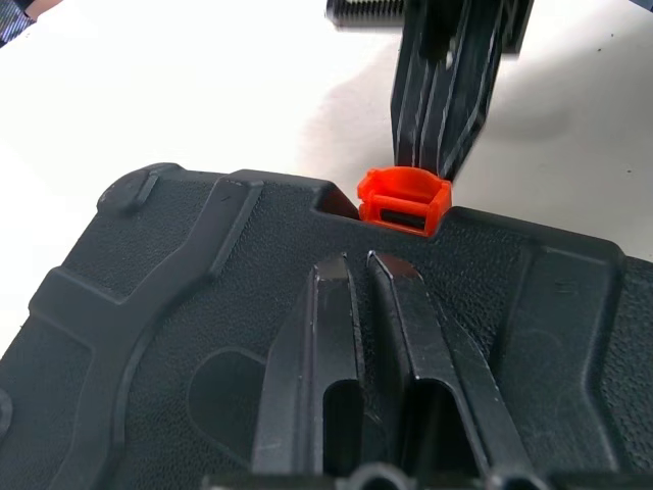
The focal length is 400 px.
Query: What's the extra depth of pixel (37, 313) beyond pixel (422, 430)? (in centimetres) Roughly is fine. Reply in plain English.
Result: I'd say 8 centimeters.
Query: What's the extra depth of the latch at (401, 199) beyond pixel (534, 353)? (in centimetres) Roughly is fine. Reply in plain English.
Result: I'd say 4 centimeters.
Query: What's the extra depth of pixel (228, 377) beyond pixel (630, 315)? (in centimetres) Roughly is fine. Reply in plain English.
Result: I'd say 2 centimeters.
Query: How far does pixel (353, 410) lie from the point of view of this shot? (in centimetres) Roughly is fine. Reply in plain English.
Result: 6 centimeters, roughly.
